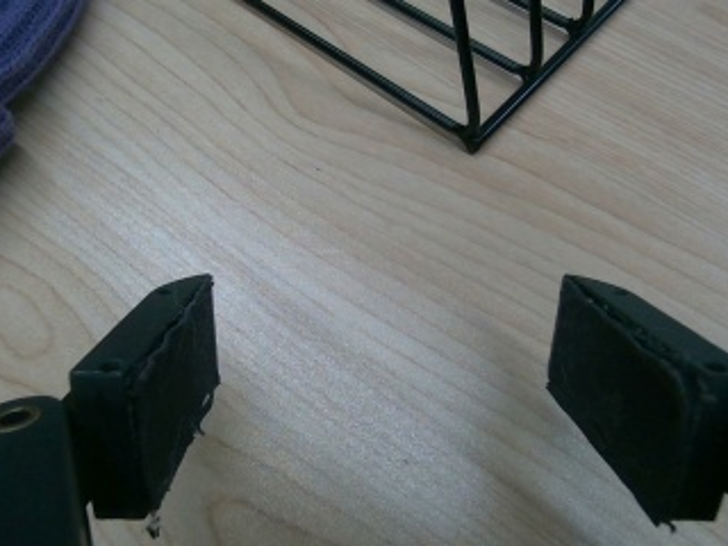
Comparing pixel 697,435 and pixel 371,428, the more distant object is pixel 371,428.
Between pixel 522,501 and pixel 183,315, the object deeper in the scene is pixel 522,501.
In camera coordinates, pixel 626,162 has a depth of 147 millimeters.
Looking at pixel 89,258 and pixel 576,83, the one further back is pixel 576,83.
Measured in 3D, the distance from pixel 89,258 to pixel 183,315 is 65 millimeters.
